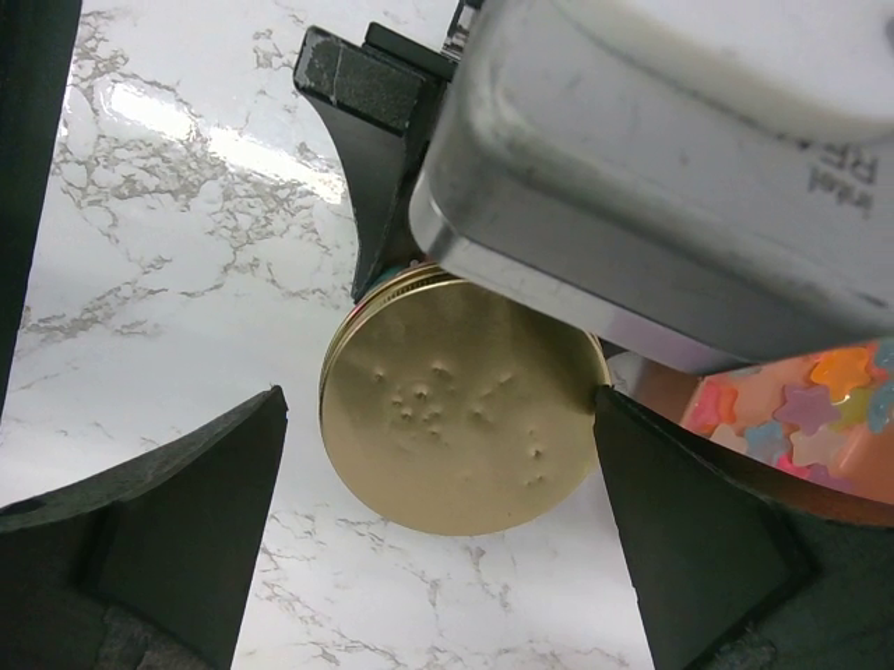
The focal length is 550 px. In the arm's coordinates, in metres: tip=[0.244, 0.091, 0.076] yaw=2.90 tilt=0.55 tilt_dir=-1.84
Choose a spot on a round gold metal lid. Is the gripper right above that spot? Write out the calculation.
Round gold metal lid: pixel (457, 394)
Where the gripper would land: (437, 410)
Error right in the image ≈ 0.006 m
Error up in the image ≈ 0.005 m
Image right, in the arm's axes = (cos(yaw), sin(yaw)) = (cos(2.90), sin(2.90)) = (-0.971, 0.239)
Image up, in the arm's axes = (-sin(yaw), cos(yaw)) = (-0.239, -0.971)
Move = error right · image right + error up · image up = 0.006 · (-0.971, 0.239) + 0.005 · (-0.239, -0.971) = (-0.007, -0.003) m
New position = tip + move = (0.244, 0.091) + (-0.007, -0.003) = (0.237, 0.088) m
Length of the move = √((-0.007)² + (-0.003)²) = 0.008 m
Lined up (within 0.02 m)? 0.008 < 0.02, so yes
